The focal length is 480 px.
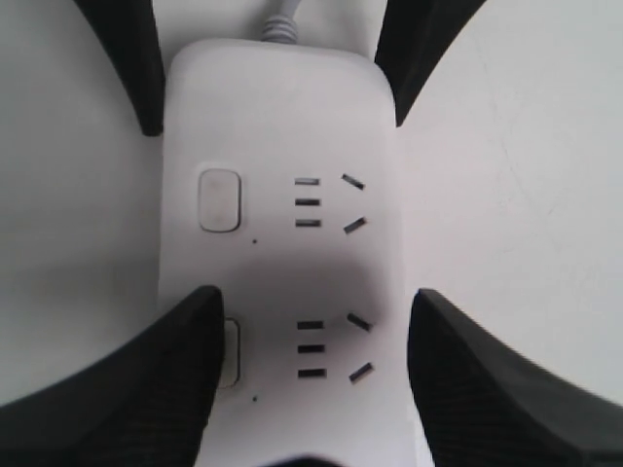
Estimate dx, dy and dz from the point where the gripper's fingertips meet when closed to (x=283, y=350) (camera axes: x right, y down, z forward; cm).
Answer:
(-0.9, 0.3, 0.9)

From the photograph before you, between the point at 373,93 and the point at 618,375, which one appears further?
the point at 618,375

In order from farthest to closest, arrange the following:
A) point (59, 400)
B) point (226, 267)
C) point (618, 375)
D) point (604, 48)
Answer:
point (604, 48)
point (618, 375)
point (226, 267)
point (59, 400)

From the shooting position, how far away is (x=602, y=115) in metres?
0.202

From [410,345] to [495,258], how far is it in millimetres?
80

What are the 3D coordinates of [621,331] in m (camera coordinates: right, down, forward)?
(0.121, 0.046, 0.188)

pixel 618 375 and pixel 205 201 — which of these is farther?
pixel 618 375

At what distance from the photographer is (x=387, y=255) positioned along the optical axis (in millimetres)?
142

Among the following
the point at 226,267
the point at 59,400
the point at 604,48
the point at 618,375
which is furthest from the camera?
the point at 604,48

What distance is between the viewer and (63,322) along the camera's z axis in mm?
144

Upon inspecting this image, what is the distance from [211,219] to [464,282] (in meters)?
0.098

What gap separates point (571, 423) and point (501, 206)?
0.134m

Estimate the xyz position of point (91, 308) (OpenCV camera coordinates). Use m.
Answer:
(-0.066, 0.029, 0.146)

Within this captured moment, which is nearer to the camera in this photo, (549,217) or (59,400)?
(59,400)

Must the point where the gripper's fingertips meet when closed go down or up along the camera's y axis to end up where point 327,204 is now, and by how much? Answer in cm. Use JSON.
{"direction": "up", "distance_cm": 3.6}

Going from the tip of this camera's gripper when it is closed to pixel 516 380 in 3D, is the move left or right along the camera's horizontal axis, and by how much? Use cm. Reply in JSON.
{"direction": "right", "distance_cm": 3.1}

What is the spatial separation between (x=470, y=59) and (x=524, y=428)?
0.164m

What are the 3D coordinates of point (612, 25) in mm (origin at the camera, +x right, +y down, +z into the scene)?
(132, -82, 211)

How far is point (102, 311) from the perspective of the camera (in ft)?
0.481

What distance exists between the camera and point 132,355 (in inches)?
3.22

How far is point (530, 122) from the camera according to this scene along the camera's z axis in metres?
0.194

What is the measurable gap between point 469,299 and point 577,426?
11.8 centimetres

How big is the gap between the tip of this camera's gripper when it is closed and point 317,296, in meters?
0.018

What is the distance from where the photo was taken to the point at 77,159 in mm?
153

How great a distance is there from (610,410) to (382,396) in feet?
0.244

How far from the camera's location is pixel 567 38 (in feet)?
0.674

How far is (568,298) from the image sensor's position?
0.607 ft
